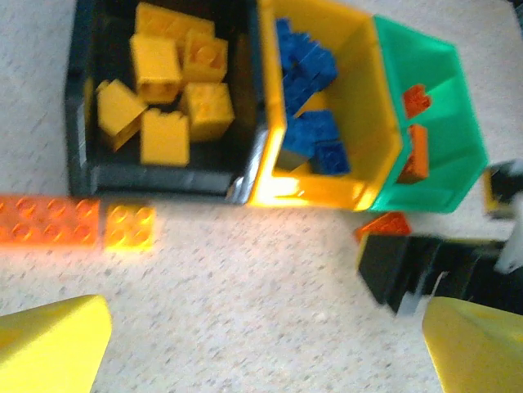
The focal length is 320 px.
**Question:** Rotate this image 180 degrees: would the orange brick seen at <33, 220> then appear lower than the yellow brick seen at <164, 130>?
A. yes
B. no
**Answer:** B

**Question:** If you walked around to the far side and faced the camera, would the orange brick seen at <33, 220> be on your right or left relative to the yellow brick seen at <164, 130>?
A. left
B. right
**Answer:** B

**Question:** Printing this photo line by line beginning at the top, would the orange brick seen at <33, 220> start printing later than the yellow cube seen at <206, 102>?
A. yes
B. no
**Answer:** A

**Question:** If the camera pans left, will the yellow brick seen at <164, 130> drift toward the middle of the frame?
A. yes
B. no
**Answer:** A

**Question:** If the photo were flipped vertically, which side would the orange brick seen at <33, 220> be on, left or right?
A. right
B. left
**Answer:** B

